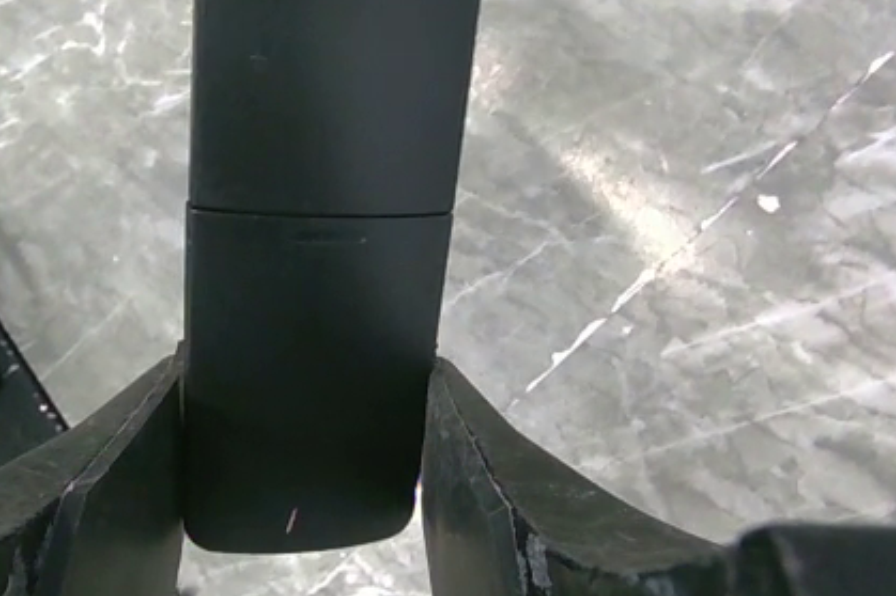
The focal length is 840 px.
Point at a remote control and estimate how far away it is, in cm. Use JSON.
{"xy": [319, 86], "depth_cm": 11.5}
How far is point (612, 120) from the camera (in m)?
0.297
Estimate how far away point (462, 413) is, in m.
0.112
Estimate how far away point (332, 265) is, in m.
0.124
